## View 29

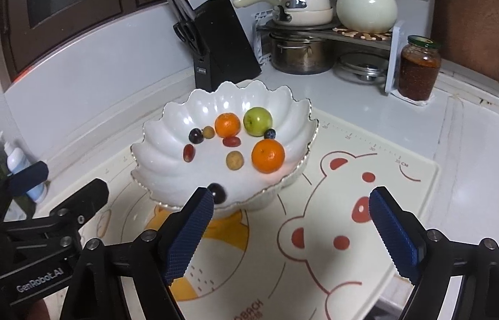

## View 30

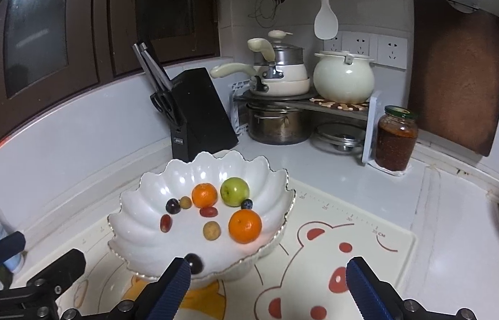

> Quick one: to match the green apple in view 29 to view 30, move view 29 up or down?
down
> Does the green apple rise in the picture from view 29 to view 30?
no
